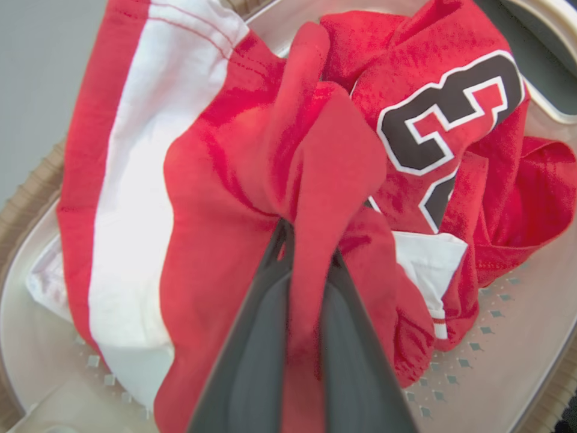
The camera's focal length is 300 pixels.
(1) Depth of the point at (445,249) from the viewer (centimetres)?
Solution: about 16.5cm
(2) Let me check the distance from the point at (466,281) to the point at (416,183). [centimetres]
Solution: about 7.7cm
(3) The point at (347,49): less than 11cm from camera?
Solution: no
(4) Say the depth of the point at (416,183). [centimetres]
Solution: about 15.3cm
